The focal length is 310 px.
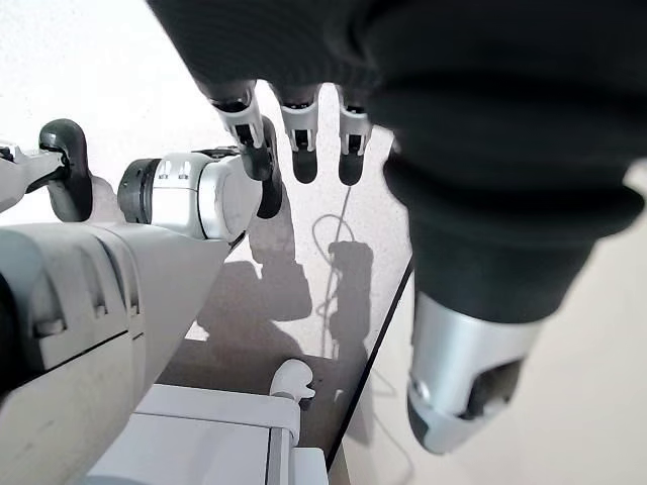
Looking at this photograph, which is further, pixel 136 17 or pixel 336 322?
pixel 336 322

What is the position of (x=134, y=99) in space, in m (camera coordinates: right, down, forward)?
(-0.340, -0.314, 0.591)

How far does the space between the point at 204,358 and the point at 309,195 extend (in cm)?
47.6

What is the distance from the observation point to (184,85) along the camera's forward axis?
58.8 cm

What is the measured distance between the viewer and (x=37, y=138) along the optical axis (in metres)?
0.605

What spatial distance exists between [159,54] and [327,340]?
26.59 inches

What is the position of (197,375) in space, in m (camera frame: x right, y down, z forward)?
(-0.302, 0.273, 0.791)

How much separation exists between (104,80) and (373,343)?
778 mm

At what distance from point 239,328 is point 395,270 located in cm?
40.4

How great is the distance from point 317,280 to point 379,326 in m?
0.195

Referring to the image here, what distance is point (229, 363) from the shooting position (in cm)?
78.4

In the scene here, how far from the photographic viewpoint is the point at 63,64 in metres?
0.569

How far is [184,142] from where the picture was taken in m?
0.619

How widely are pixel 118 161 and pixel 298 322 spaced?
0.508 meters

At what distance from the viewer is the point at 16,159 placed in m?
0.440

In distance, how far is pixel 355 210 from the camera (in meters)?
0.687

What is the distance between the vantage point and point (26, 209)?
2.151 ft

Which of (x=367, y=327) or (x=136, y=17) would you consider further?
(x=367, y=327)

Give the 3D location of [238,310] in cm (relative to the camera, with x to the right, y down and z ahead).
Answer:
(-19.1, 10.4, 74.7)

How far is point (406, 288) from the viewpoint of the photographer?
2.403 ft
